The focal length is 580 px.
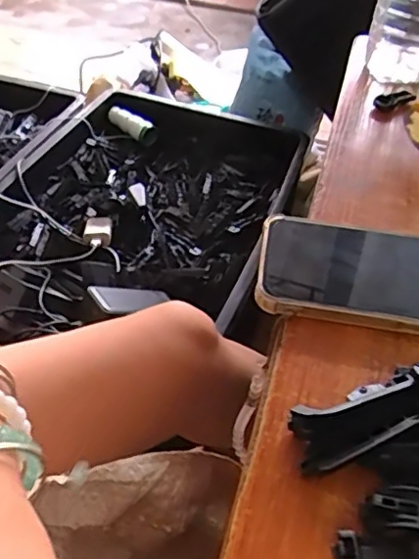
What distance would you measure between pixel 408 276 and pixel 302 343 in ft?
0.287

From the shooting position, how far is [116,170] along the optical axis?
101.1 cm

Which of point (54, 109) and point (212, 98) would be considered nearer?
point (54, 109)

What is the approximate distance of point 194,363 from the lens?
0.452m

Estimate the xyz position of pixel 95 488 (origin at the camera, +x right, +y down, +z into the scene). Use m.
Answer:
(-0.057, 0.102, 0.300)

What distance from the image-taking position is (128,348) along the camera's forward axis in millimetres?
438

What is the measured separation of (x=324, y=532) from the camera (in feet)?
0.884

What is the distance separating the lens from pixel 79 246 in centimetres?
86.3

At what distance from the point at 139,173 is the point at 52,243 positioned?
0.220 m

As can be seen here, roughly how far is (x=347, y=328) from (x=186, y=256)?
54.1cm

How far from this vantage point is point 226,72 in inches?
57.38

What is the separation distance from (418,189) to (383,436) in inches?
9.52

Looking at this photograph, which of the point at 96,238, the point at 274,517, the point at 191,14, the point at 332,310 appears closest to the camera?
the point at 274,517

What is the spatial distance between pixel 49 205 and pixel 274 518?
29.88 inches

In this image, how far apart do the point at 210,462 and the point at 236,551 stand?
7.9cm

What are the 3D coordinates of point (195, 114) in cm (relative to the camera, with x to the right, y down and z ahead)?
(-2.7, -31.6, 108.8)

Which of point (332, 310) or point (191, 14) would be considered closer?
point (332, 310)

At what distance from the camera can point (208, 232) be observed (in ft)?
2.987

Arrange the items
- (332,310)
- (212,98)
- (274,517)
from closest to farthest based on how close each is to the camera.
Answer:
1. (274,517)
2. (332,310)
3. (212,98)

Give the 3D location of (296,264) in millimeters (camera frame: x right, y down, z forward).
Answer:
(55, -10, 374)

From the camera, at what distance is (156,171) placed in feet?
3.346

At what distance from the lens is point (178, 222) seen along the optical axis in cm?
92.8

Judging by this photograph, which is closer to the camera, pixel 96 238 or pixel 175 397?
pixel 175 397
